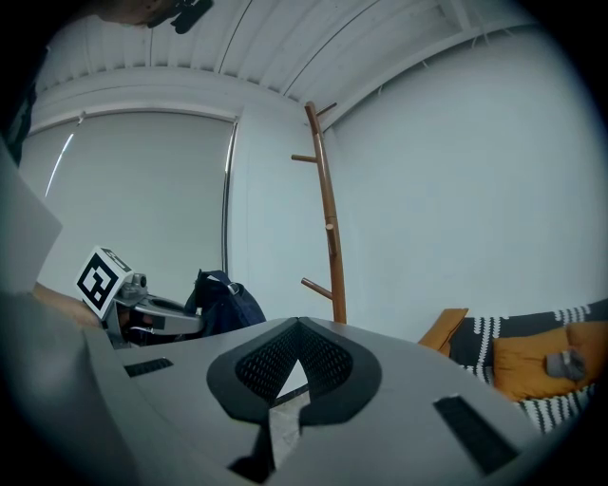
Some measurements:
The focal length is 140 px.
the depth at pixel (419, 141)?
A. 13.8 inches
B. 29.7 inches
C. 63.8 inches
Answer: B
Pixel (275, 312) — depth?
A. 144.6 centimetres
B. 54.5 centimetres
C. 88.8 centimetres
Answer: C
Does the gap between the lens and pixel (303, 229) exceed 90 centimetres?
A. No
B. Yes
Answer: B
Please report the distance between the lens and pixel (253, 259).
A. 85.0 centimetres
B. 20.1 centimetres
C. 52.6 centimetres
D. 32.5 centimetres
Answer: A
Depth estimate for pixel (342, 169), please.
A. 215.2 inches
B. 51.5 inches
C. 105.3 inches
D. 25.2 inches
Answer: B
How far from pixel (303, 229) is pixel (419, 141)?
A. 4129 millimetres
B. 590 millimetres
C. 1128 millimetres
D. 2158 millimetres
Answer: C
